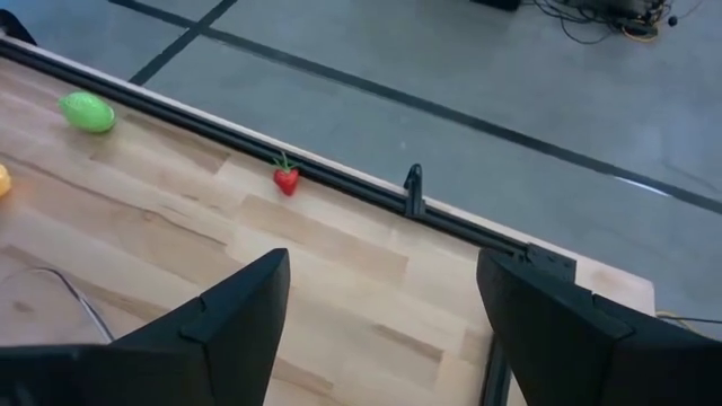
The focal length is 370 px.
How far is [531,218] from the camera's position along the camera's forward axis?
1.586 meters

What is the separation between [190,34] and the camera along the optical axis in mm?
1995

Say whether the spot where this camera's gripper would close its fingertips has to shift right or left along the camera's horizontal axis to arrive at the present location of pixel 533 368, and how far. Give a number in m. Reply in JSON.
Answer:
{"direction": "right", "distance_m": 0.028}

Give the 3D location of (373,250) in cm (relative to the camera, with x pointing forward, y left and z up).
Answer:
(45.7, -1.7, -6.0)

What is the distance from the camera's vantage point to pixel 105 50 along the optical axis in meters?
1.858

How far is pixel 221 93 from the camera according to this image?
177.1cm

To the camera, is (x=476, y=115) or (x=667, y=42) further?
(x=667, y=42)

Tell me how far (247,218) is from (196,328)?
0.418m

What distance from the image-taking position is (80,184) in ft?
1.518

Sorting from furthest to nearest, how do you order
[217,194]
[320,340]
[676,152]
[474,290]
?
1. [676,152]
2. [217,194]
3. [474,290]
4. [320,340]

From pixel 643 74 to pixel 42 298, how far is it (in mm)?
2948

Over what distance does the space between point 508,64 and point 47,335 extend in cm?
236.3

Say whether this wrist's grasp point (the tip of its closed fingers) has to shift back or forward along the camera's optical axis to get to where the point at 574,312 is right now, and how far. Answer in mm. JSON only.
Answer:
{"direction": "back", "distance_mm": 42}

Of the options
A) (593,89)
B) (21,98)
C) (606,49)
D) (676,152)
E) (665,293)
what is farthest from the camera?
(606,49)

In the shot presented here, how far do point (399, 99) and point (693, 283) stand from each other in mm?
1510

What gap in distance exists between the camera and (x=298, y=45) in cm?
203.8

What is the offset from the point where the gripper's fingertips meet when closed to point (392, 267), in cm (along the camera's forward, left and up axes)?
(33.8, -2.8, -6.1)

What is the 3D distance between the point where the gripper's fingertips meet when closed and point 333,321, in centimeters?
32.1

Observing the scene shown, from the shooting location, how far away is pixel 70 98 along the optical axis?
0.473 m

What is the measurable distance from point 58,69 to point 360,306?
0.574 meters

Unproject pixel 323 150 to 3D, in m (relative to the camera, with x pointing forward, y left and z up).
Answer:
(1.644, 0.166, 0.234)

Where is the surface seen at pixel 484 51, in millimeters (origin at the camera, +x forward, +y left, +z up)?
(2212, -752, 919)

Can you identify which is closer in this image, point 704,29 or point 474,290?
point 474,290

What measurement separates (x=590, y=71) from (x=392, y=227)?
2.366m

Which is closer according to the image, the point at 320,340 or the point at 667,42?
the point at 320,340

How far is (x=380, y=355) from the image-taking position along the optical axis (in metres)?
0.393

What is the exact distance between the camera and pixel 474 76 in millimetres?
2074
